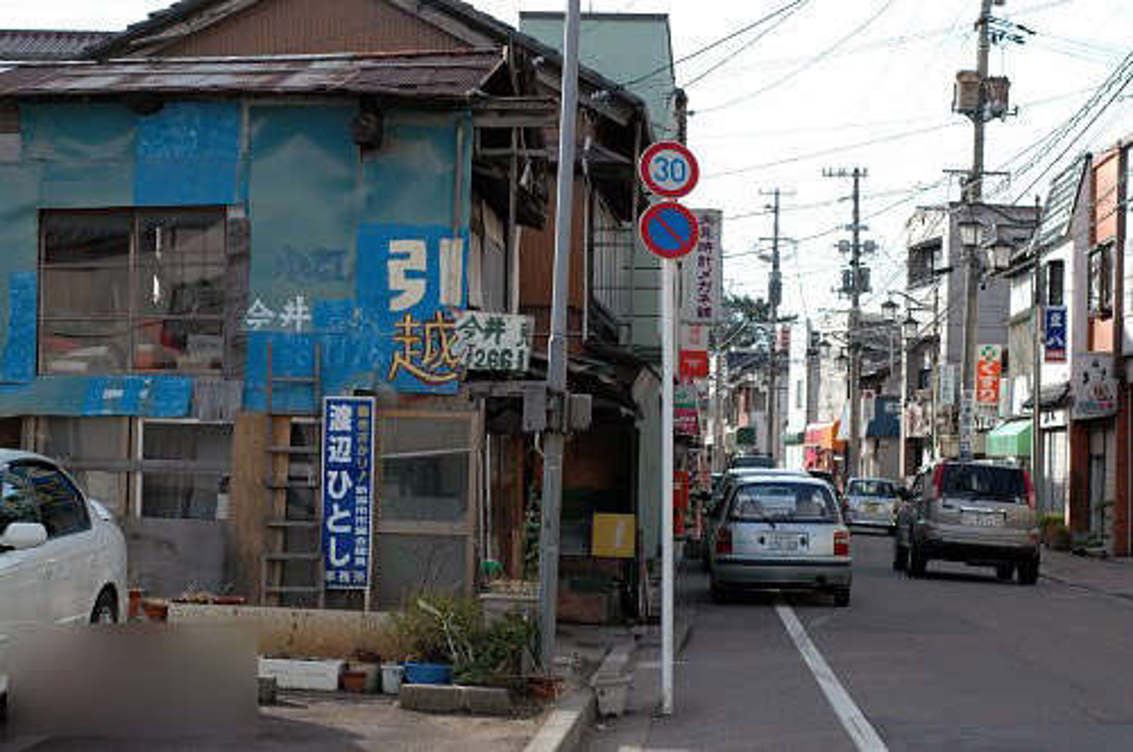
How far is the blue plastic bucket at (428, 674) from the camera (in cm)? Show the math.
Edges: (403, 672), (452, 674)
Physical span ~ 35.0 cm
Span in the image = sqrt((452 - 403)**2 + (674 - 672)**2) = 49 px
Focal length ~ 1450 px
Distance = focal length * physical span / span in the image = 1450 * 35.0 / 49 = 1035.7 cm
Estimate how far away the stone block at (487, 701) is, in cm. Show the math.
Edges: (461, 700), (513, 703)
Physical span ~ 36.3 cm
Span in the image = sqrt((513 - 461)**2 + (703 - 700)**2) = 52 px
Distance = focal length * physical span / span in the image = 1450 * 36.3 / 52 = 1012.2 cm
